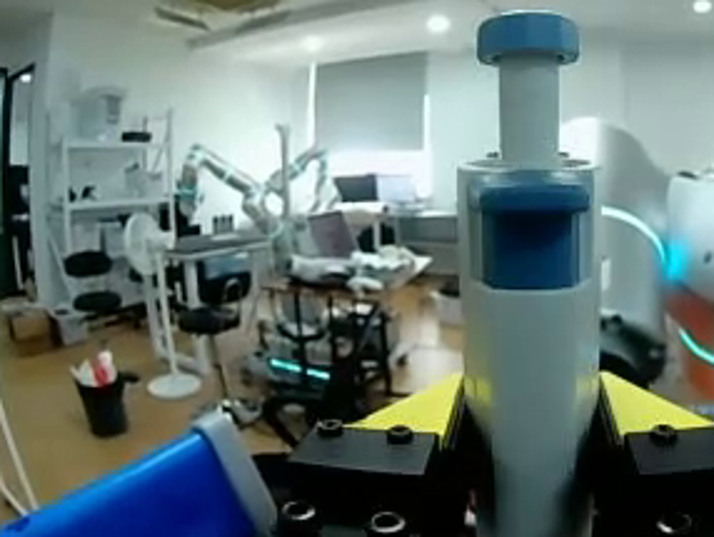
### What's the depth of the point at 403,33 in this frame? No need to be exact. Write numbers in words.
four hundred seventy-four centimetres

### How much extra distance from the camera does the point at 133,166 have compared with the point at 288,246? No need to be exact. Write numbers in words.
one hundred seventy-two centimetres

### What's the depth of the point at 475,96 in this frame? No need to be exact. Write numbers in words.
five hundred twenty-four centimetres

### The point at 195,415 — depth? No need to be exact. Write numbers in words.
two hundred sixty-one centimetres

### how far away is the point at 405,295 from the camera in this shot
No need to be exact. Write numbers in words.
four hundred ninety-seven centimetres

### At what distance from the camera does the point at 243,233 appear? No need to be exact. Write numbers in words.
three hundred sixty centimetres

### how far the point at 195,415 from the point at 288,246
No need to be exact. Write numbers in words.
one hundred seven centimetres

